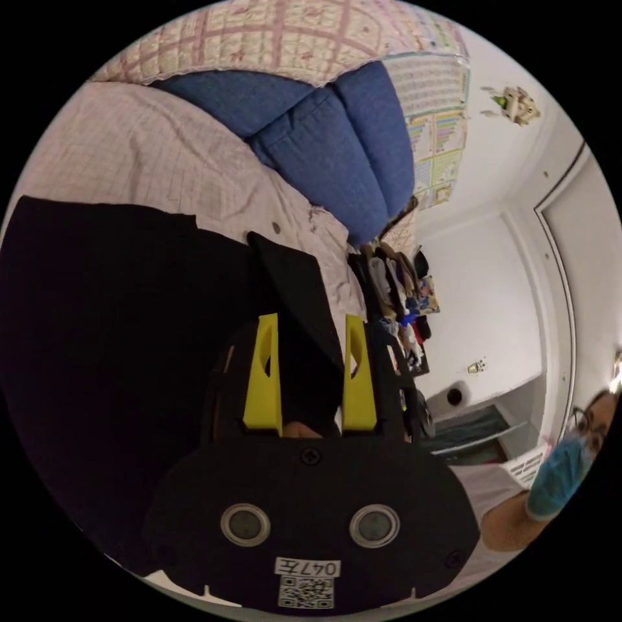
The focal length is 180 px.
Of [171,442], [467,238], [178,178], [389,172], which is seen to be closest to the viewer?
[171,442]

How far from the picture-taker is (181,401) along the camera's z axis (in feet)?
0.56

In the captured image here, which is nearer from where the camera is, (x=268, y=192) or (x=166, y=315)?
(x=166, y=315)

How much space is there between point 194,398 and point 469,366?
4306mm

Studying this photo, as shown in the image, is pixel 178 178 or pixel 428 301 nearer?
pixel 178 178

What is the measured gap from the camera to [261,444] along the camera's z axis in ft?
0.16

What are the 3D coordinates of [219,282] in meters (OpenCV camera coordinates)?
(-0.152, -0.058, 0.266)

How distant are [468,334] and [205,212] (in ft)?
13.60

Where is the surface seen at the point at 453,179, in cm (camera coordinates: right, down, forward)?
(199.0, -197.4, 168.1)

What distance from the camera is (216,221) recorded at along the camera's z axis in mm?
320

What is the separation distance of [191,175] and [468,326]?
4.17 m

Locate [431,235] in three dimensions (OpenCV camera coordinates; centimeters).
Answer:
(234.8, -165.4, 299.7)

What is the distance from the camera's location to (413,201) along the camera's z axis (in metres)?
1.50

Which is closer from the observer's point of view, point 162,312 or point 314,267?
point 162,312

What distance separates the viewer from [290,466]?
44 millimetres

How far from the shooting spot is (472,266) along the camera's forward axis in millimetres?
2683

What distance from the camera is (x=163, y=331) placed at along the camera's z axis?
0.17 metres

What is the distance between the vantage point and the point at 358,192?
92.8 centimetres

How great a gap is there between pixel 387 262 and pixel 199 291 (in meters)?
1.17

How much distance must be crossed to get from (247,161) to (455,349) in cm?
411.4

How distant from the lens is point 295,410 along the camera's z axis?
1.137 feet

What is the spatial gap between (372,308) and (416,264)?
2525mm

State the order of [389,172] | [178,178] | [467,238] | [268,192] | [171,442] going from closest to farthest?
[171,442] < [178,178] < [268,192] < [389,172] < [467,238]
